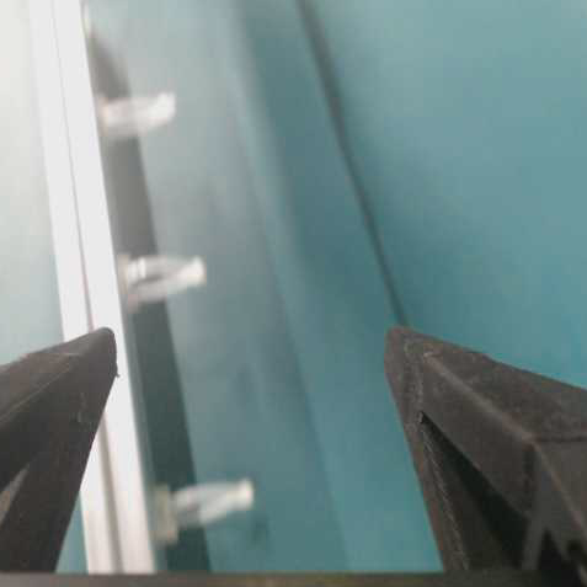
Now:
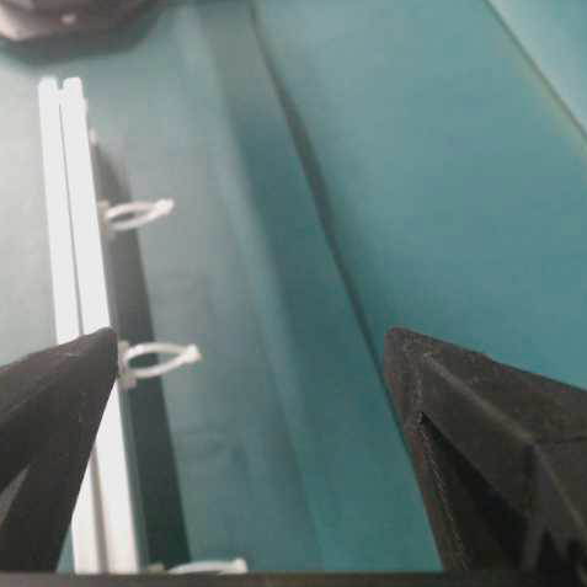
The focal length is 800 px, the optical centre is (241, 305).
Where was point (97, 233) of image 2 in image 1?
[96, 143]
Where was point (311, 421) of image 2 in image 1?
[320, 340]
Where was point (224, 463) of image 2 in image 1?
[230, 383]
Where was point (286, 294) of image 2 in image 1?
[295, 205]
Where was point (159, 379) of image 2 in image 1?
[162, 295]
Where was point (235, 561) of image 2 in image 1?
[242, 483]
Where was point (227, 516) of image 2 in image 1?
[232, 437]
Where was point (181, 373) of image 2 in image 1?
[185, 292]
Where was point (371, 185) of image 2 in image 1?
[388, 84]
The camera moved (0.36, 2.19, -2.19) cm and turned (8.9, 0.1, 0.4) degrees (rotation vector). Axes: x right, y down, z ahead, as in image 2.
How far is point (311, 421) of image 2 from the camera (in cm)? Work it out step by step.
Same point in image 1: (320, 340)
Lens distortion: small
With the camera's turn undone = (320, 340) rotated by (-8.9, -0.1, -0.4) degrees = (321, 466)
Shift in y = 466 − 421 = 45 px
Pixels from centre = 466 − 305 = 161 px
Depth = (focal length × move down − pixels from centre × move ahead) / shift = (800 × 2.19 − 161 × (-2.19)) / 45 = (1752 − (-352.59)) / 45 = 2104.59 / 45 = 46.8 cm
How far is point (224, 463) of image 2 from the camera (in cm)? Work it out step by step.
Same point in image 1: (230, 383)
Lens distortion: small
With the camera's turn undone = (230, 383) rotated by (-8.9, -0.1, -0.4) degrees = (229, 512)
Shift in y = 512 − 463 = 49 px
Pixels from centre = 512 − 305 = 207 px
Depth = (focal length × move down − pixels from centre × move ahead) / shift = (800 × 2.19 − 207 × (-2.19)) / 49 = (1752 − (-453.33)) / 49 = 2205.33 / 49 = 45.0 cm
